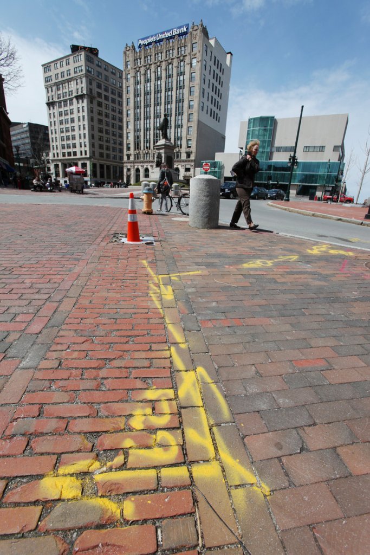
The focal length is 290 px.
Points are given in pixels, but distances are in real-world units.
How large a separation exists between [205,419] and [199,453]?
0.21 metres

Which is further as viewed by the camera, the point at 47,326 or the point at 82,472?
the point at 47,326

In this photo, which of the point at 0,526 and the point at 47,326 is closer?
the point at 0,526

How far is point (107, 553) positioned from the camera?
1.06 meters

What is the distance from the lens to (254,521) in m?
1.18

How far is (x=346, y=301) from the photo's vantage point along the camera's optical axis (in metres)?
3.43

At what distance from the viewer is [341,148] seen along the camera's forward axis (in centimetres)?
6275

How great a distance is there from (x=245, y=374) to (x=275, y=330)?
2.57ft

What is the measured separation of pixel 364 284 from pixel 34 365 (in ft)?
13.8

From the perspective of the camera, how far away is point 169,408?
5.60 ft

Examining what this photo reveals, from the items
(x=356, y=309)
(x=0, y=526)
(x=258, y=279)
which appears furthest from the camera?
(x=258, y=279)

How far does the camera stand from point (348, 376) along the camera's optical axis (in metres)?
2.09

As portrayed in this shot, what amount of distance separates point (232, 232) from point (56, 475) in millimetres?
6650

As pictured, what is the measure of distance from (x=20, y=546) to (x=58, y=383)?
2.86ft

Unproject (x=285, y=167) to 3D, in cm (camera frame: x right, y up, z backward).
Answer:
(2305, 2509, -6519)

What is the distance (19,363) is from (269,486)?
174 centimetres

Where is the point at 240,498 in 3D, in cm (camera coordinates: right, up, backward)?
(25, -98, -126)

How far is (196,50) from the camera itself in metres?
67.4

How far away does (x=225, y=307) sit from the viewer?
10.1ft

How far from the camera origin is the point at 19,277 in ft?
11.8

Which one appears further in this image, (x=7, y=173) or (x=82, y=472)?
(x=7, y=173)

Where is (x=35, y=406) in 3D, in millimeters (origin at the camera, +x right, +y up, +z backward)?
(-878, -755, -1673)

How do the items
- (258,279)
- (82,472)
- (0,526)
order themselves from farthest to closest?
(258,279), (82,472), (0,526)
